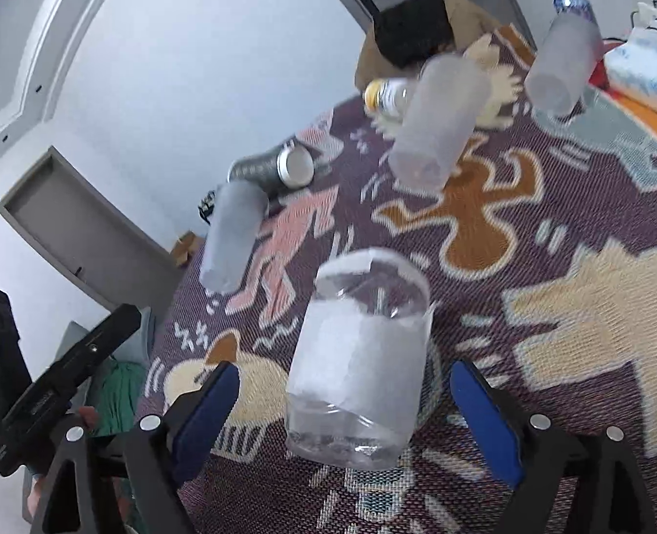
[INFO] the point at [152, 287] camera depth (feet): 8.3
[INFO] the point at [154, 357] camera depth (feet): 1.2
[INFO] the point at [481, 38] camera depth (feet): 1.1
[INFO] the point at [198, 350] camera depth (feet): 1.1
